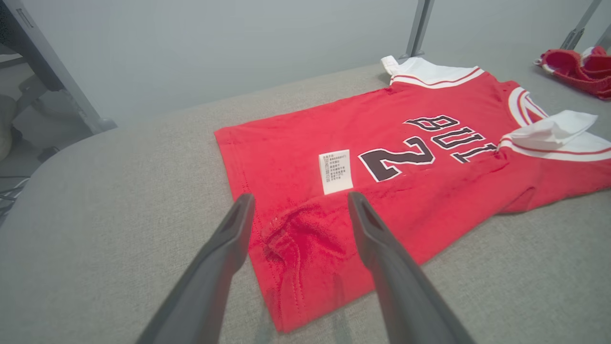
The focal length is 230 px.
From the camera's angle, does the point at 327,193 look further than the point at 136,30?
No

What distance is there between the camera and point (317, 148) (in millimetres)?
274

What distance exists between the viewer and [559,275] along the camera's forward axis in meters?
0.183

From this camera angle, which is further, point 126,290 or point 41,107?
point 41,107

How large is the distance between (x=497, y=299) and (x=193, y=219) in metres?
0.263

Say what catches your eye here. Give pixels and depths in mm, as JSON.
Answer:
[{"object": "hem", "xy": [286, 229], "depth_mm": 177}]

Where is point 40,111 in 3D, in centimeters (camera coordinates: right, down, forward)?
(-140.8, -29.1, 118.6)

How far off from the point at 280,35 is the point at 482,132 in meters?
0.524

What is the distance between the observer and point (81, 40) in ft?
1.552

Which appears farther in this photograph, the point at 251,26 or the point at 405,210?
the point at 251,26

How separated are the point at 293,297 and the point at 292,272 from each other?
0.056 ft

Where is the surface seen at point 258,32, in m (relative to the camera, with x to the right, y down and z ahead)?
(-0.115, -0.332, 0.585)

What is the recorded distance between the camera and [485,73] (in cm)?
35.8

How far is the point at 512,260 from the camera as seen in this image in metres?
0.188

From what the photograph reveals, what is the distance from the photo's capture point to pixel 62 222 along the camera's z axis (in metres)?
0.237

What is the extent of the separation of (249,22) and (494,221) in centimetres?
61.1

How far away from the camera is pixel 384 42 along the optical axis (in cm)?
73.7

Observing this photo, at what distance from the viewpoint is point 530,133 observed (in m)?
0.236
